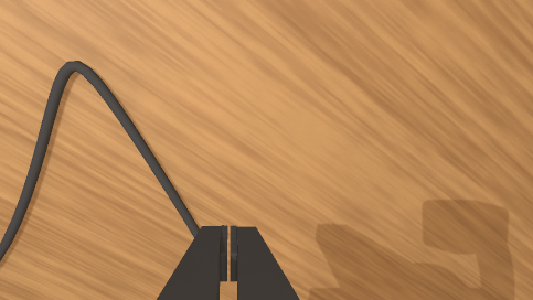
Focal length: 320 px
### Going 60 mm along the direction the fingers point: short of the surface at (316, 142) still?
Yep.

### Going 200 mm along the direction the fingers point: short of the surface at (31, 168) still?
Nope.

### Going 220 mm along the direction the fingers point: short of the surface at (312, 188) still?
Nope.

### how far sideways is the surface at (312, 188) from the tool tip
5.6 cm to the right, more or less.

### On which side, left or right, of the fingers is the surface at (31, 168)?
That's left.

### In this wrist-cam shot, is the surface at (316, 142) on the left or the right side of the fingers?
Right, that's it.

